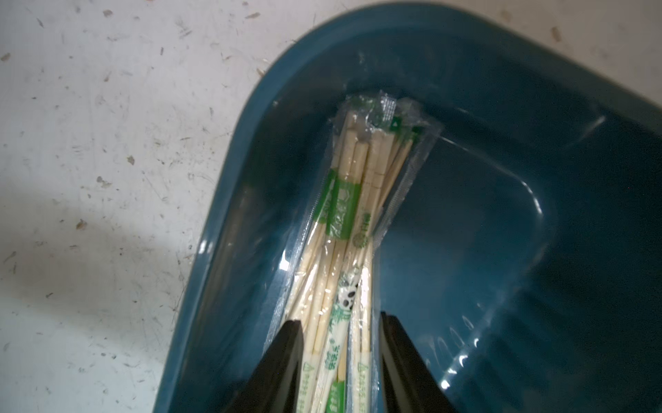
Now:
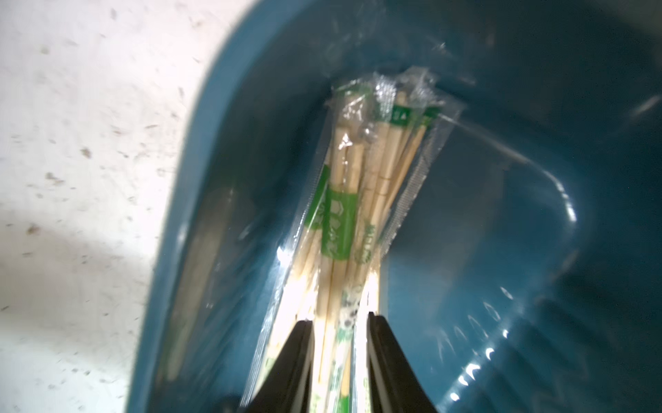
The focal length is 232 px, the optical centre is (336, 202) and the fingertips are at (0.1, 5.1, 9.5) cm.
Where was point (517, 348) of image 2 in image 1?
[500, 336]
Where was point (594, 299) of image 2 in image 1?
[561, 287]
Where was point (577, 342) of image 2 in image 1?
[551, 328]
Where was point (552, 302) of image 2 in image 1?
[528, 292]
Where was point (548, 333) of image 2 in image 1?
[526, 320]
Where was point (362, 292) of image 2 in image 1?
[360, 275]
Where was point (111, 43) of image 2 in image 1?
[158, 73]
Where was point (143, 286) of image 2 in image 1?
[169, 276]
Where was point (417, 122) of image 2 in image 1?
[406, 136]
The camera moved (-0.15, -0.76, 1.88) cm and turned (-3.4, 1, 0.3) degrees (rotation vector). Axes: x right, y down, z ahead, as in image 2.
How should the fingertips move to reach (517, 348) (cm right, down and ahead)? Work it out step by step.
Same point in image 1: (500, 336)
Lens distortion: small
With the camera's turn undone = (500, 336) rotated by (3.4, -1, -0.3) degrees = (490, 316)
Shift in y = 316 - 348 = -32 px
Pixels from centre = 316 - 202 = 114 px
Depth = (focal length * move down - pixels from centre * move ahead) / shift = (232 * (-0.76) - 114 * 1.88) / (-32) = (-176.32 - 214.32) / (-32) = -390.64 / (-32) = 12.2 cm
Right of the camera: about 9.5 cm
Down from the camera: about 7.2 cm
Offset = (right, down, depth) - fingertips = (9.5, 7.2, 12.2) - (0.1, 5.1, 9.5) = (9.4, 2.1, 2.7) cm
Would closing now pinch that exact spot? no
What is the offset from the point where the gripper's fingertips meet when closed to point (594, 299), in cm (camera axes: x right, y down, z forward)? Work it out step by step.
Same point in image 1: (561, 287)
Lens distortion: small
With the camera's turn undone = (561, 287) rotated by (3.4, -1, -0.3) degrees = (549, 269)
Shift in x = 549 - 594 = -45 px
Pixels from centre = 549 - 336 = 213 px
Depth = (focal length * move right - pixels from centre * move ahead) / shift = (232 * (-0.15) - 213 * 1.88) / (-45) = (-34.8 - 400.44) / (-45) = -435.24 / (-45) = 9.7 cm
Right of the camera: about 10.8 cm
Down from the camera: about 3.8 cm
Offset = (right, down, depth) - fingertips = (10.8, 3.8, 9.7) - (0.1, 5.1, 9.5) = (10.7, -1.3, 0.2) cm
Would closing now pinch that exact spot? no
